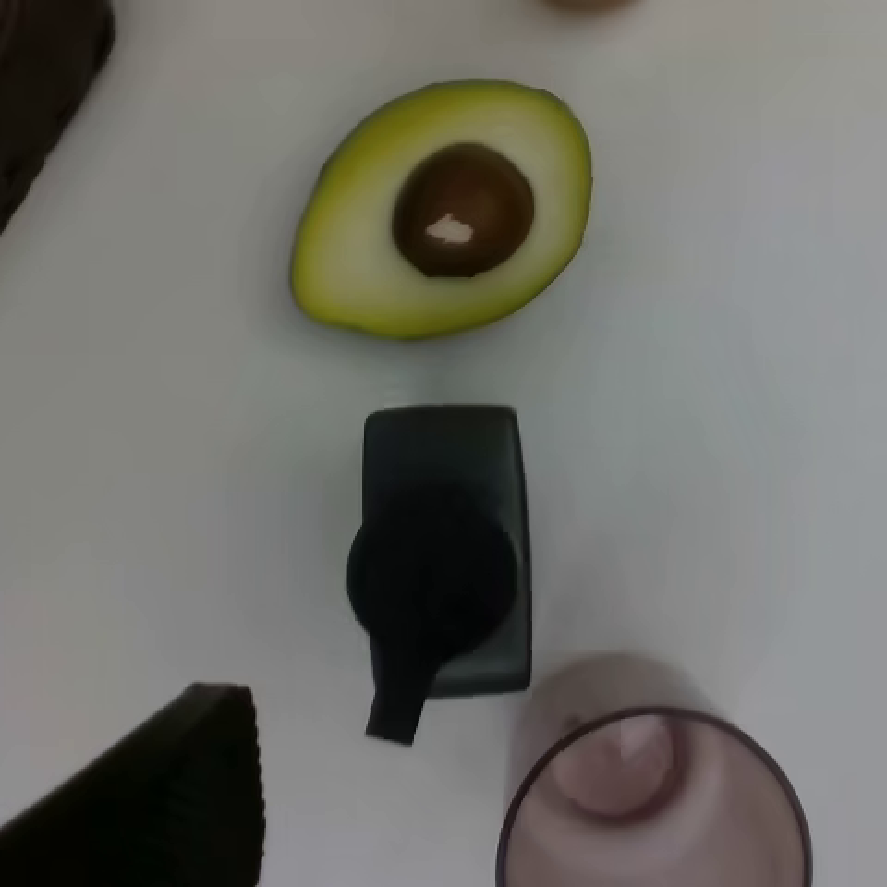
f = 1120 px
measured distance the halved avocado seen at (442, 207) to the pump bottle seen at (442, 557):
12.1 cm
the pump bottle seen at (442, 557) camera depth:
20.0 cm
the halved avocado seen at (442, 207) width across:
7.5 cm
